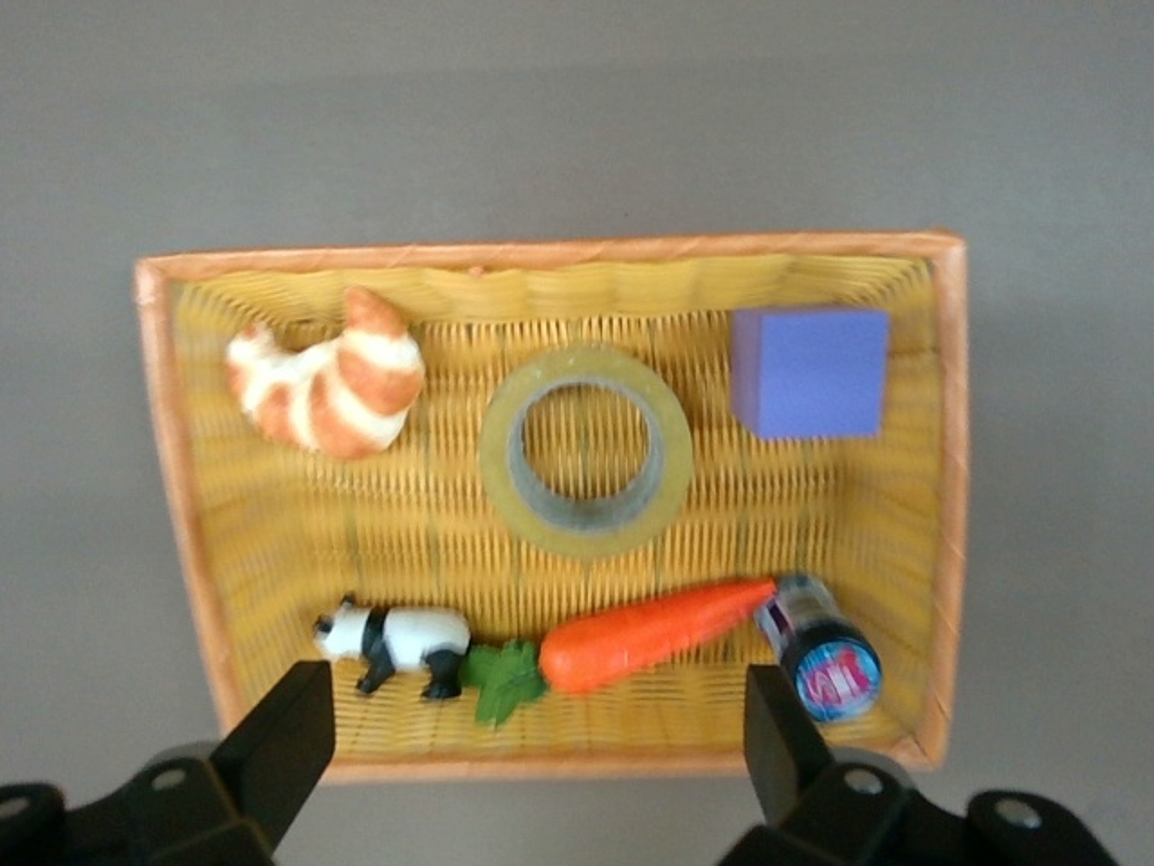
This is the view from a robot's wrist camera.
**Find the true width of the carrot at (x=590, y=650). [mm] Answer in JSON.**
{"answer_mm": 34}

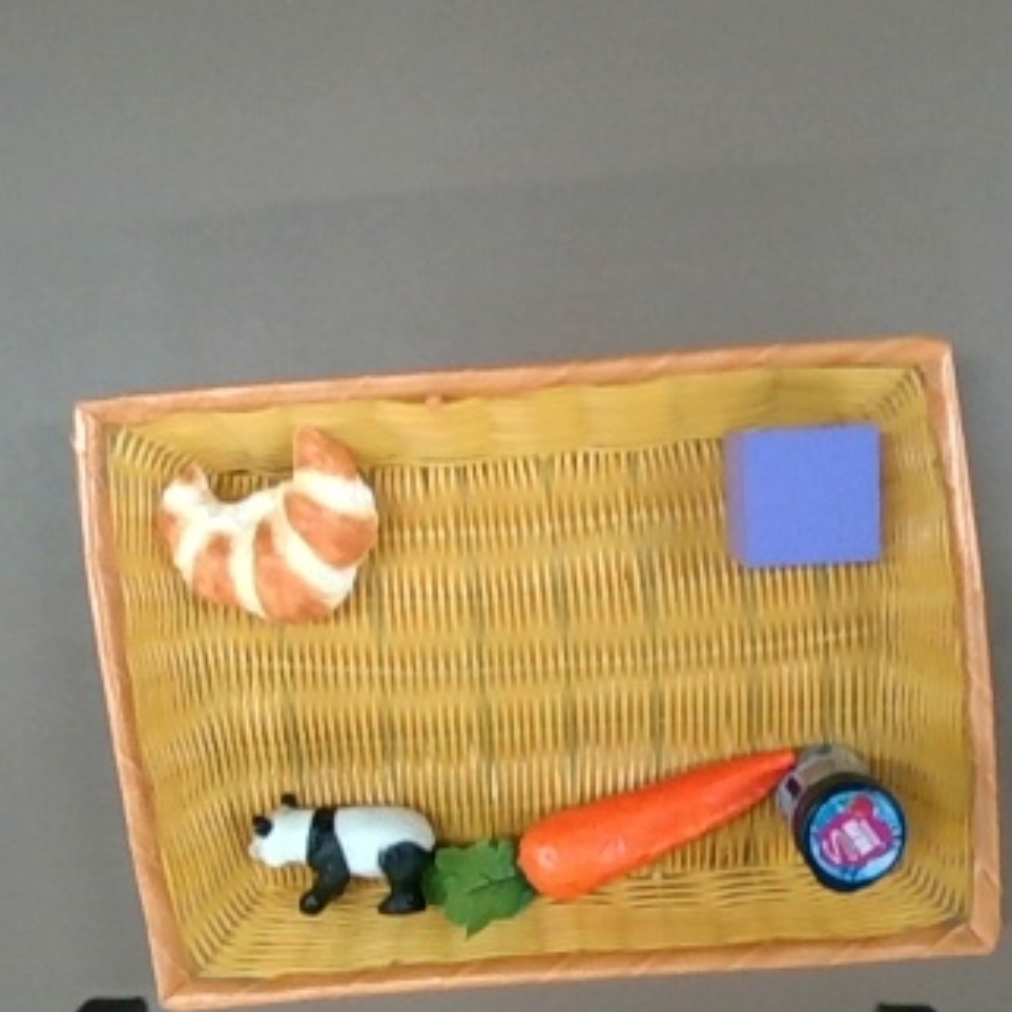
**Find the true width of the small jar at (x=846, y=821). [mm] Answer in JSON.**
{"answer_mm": 46}

